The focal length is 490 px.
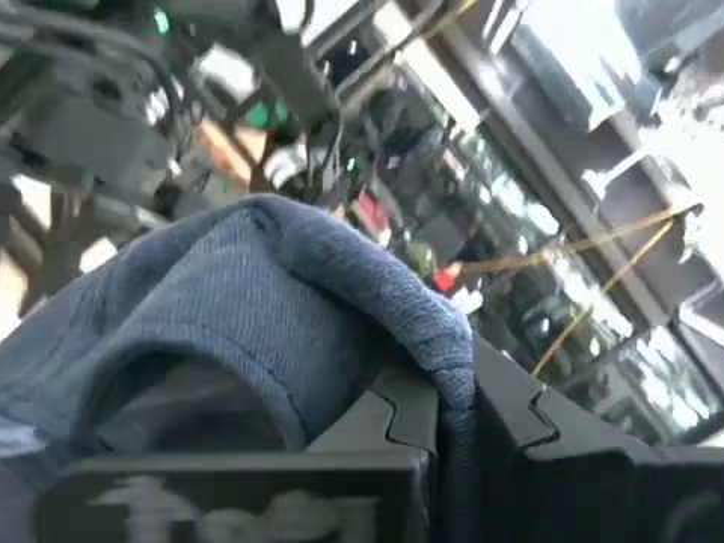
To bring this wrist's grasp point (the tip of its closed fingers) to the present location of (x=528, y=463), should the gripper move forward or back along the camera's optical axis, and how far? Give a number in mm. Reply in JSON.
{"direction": "back", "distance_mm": 52}

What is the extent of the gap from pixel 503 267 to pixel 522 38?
2137 millimetres

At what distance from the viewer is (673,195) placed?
432.6 cm

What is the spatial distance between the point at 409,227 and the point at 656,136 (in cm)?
236.5

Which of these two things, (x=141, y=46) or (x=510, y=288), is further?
(x=510, y=288)

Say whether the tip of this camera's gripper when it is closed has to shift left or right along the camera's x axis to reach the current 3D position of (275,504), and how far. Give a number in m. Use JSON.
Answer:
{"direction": "left", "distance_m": 0.026}

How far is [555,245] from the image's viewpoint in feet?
15.496

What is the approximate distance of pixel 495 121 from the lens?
4.698 metres

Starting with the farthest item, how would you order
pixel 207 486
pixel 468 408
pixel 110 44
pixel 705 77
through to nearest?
1. pixel 705 77
2. pixel 110 44
3. pixel 468 408
4. pixel 207 486

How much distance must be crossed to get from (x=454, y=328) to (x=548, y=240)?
16.410 ft

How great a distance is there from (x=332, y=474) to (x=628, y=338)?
5.444m

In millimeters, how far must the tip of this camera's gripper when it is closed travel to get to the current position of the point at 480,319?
5001

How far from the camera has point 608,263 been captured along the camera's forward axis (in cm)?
465.0

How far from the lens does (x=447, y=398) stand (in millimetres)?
80

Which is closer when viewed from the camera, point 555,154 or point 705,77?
point 705,77

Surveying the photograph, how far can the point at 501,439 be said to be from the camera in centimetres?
6.5

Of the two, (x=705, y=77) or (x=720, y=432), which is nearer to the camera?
(x=705, y=77)

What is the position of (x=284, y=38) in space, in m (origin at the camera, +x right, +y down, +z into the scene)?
(-0.055, -0.169, 0.357)

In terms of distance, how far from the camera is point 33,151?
0.279 metres

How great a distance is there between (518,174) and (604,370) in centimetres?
217.0

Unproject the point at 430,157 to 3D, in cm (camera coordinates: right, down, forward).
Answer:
(69.7, -114.4, 487.1)

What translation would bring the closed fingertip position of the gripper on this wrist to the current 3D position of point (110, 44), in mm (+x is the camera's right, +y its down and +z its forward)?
(-164, -149, 185)

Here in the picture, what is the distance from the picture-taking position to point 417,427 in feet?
0.207

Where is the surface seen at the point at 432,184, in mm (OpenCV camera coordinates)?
(716, -877, 4901)

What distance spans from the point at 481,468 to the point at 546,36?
4.570 m

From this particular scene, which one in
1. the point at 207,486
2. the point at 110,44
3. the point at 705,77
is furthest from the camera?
the point at 705,77

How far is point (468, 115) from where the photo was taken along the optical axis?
4744 mm
